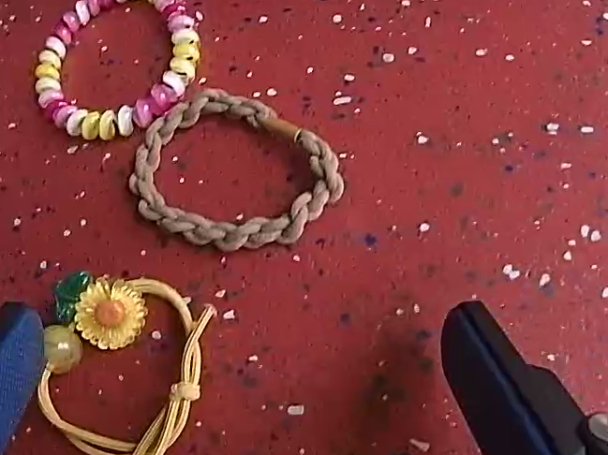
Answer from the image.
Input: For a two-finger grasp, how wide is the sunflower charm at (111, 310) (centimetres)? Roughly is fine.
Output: 2 centimetres
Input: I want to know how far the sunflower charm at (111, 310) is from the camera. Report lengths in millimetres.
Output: 146 millimetres
